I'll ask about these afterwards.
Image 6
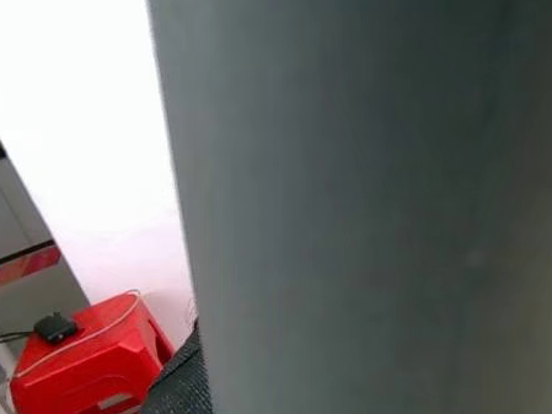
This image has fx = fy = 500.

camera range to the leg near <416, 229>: 41 millimeters
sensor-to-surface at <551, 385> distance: 47 millimeters
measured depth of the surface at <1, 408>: 1162 millimeters
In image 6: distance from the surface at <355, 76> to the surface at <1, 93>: 1117 millimeters
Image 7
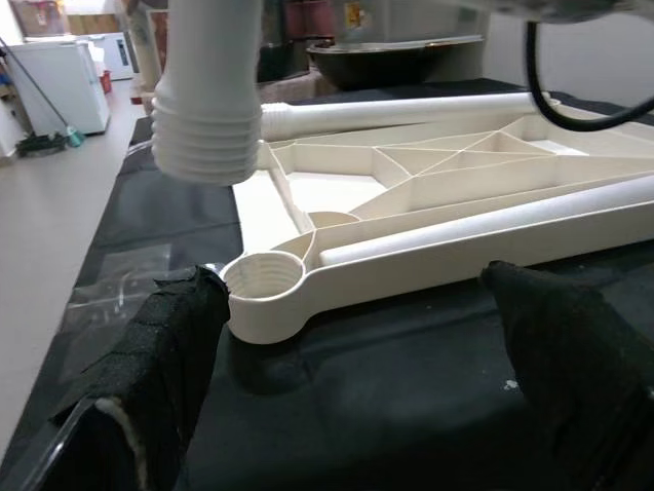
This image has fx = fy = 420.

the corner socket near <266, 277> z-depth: 266 millimeters
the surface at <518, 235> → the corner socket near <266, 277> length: 173 millimeters
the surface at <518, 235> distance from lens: 284 millimeters
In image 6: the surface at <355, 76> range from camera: 37 millimeters
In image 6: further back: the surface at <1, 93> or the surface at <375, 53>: The surface at <1, 93>
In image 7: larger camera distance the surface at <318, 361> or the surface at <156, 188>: The surface at <156, 188>
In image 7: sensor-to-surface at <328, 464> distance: 186 millimeters
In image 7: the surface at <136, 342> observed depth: 69 millimeters
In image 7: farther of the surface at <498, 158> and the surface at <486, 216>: The surface at <498, 158>
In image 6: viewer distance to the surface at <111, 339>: 1014 millimeters
